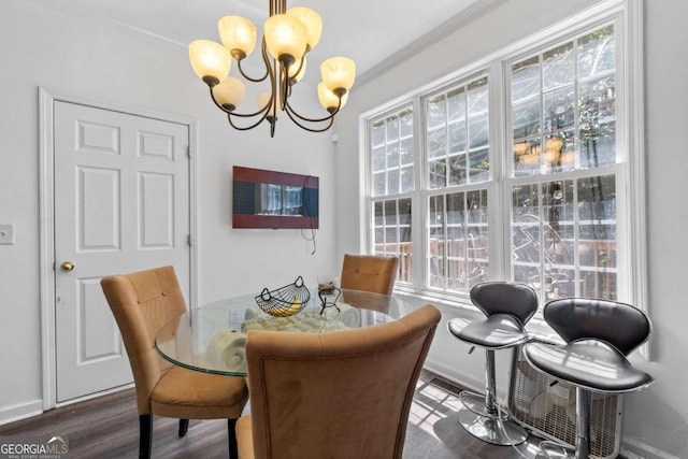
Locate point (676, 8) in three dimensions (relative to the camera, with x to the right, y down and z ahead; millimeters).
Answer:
(1615, -1075, 1545)

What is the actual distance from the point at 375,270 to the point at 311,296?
1.93 ft

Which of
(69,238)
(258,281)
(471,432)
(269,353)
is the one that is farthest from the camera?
(258,281)

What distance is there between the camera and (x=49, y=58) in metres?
2.20

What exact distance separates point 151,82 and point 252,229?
1471 millimetres

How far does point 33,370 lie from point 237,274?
148 centimetres

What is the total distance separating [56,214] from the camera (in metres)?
2.21

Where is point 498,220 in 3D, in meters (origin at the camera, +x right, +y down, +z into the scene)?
(1.13, -0.06, 2.34)

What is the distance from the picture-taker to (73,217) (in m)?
2.28

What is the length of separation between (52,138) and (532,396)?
3.57 meters

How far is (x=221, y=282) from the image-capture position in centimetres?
294

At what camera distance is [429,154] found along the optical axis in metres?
2.89

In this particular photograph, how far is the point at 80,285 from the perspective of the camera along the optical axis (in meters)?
2.30

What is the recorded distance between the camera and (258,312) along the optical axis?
1716 millimetres

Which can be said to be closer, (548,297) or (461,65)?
(548,297)

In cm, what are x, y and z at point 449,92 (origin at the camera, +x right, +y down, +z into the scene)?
(90, -116, 271)

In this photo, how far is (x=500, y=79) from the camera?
231 centimetres

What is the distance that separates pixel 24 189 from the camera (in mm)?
2100

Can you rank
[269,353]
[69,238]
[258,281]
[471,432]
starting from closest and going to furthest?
[269,353], [471,432], [69,238], [258,281]

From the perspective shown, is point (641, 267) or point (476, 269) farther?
point (476, 269)

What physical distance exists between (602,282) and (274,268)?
264 centimetres

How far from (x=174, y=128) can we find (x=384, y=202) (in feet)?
6.76

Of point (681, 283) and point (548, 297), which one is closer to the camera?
point (681, 283)
